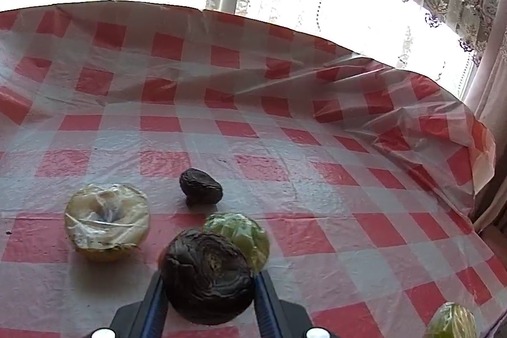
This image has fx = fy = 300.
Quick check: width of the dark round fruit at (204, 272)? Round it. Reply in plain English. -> The span of the dark round fruit at (204, 272) from edge to edge is 3 cm.
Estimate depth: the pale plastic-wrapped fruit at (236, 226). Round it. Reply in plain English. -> Relative to the camera, the pale plastic-wrapped fruit at (236, 226) sits at a depth of 21 cm.
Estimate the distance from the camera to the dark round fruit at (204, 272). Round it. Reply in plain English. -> The dark round fruit at (204, 272) lies at roughly 11 cm from the camera.
